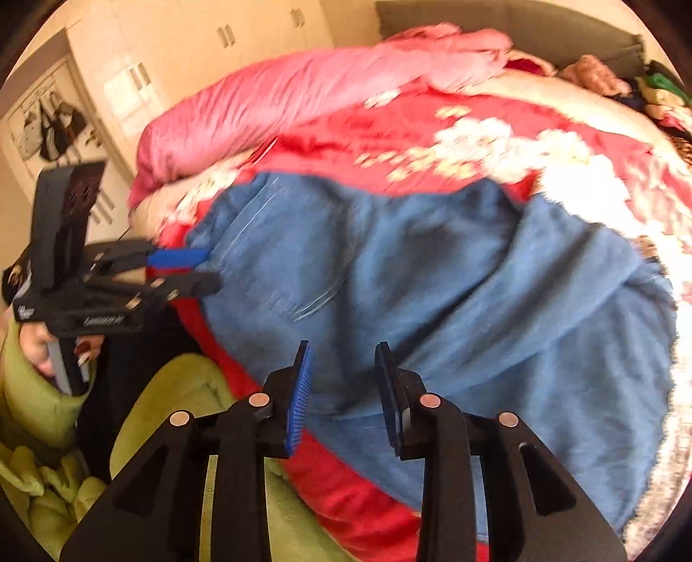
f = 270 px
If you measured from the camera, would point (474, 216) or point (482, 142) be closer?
point (474, 216)
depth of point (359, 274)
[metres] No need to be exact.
0.17
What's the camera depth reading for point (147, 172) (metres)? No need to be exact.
0.48
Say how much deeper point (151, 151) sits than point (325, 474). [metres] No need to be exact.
0.29
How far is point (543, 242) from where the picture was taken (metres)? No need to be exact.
0.15
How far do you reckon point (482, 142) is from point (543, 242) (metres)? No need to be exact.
0.21
